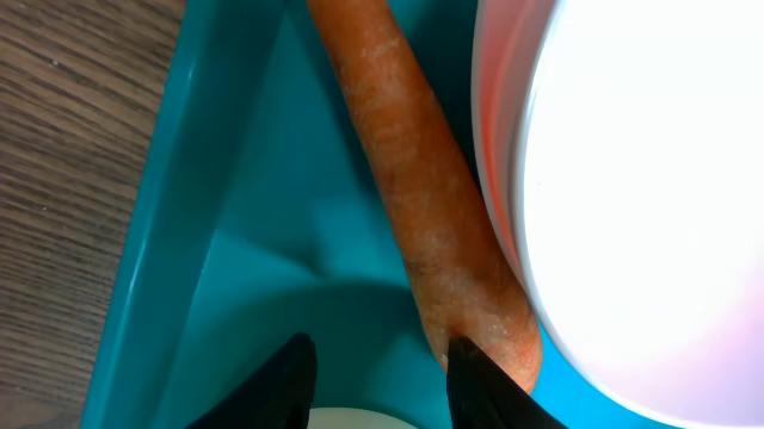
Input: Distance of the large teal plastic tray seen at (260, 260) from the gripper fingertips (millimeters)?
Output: approx. 43 mm
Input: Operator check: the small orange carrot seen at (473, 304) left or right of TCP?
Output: right
